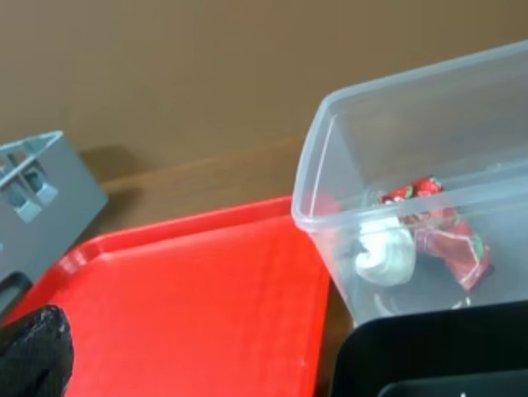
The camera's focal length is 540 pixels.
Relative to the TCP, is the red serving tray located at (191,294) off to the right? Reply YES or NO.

NO

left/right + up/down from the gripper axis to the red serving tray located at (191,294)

left: 111 mm / down: 223 mm

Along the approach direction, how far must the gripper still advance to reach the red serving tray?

266 mm

